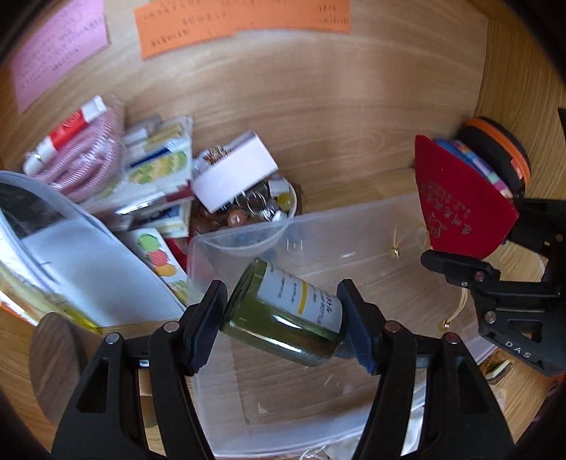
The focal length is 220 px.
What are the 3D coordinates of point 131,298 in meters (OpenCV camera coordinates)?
(-0.142, 0.065, 0.160)

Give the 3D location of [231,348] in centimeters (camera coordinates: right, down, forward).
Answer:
(-4.8, 11.0, 17.5)

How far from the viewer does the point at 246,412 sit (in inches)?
5.34

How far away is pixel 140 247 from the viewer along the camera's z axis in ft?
0.449

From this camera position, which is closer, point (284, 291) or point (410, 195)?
point (284, 291)

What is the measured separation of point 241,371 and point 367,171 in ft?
1.019

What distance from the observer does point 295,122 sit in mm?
225

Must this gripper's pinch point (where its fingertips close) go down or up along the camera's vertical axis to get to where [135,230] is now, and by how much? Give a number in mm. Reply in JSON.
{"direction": "up", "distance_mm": 34}

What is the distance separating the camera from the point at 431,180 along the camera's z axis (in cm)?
10.0

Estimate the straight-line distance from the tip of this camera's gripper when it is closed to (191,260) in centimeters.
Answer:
7.3

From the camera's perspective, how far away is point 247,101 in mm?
193

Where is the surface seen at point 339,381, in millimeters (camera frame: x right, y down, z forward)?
(49, 132, 150)

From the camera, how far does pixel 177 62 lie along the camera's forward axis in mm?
138

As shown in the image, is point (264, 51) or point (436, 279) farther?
point (436, 279)

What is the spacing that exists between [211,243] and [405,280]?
7.83 inches

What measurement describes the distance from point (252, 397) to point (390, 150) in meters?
0.362

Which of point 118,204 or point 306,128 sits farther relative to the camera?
point 306,128

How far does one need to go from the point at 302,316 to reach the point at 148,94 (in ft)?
0.738

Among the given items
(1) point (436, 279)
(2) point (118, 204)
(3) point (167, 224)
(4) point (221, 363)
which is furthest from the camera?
(1) point (436, 279)

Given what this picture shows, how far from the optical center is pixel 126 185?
0.116 m

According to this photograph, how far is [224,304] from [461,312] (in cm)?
24.4

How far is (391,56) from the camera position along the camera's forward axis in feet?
0.585

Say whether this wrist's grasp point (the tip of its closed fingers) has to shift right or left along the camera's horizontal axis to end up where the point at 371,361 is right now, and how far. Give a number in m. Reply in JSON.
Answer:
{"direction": "right", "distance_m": 0.031}

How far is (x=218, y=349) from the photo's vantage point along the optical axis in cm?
17.4

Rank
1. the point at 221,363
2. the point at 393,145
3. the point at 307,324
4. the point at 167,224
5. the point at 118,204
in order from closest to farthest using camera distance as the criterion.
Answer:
1. the point at 307,324
2. the point at 118,204
3. the point at 167,224
4. the point at 221,363
5. the point at 393,145

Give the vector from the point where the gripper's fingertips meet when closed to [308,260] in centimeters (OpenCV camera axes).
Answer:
(2.7, -0.2, 9.7)

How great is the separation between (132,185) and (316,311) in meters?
0.133
